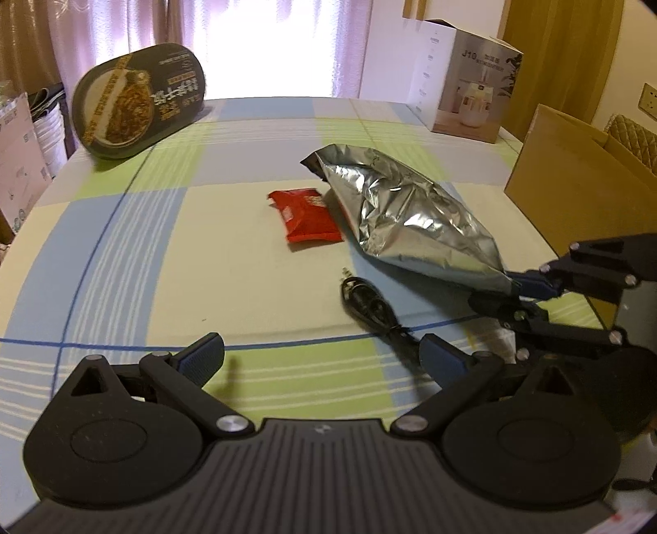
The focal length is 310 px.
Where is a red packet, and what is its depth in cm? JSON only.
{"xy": [308, 218], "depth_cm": 23.5}
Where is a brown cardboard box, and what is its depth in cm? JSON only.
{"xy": [575, 185], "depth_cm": 22.6}
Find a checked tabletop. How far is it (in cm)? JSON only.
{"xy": [230, 255], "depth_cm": 22.4}
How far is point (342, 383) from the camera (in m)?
0.166
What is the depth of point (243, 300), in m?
0.199
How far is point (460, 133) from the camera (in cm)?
43.7
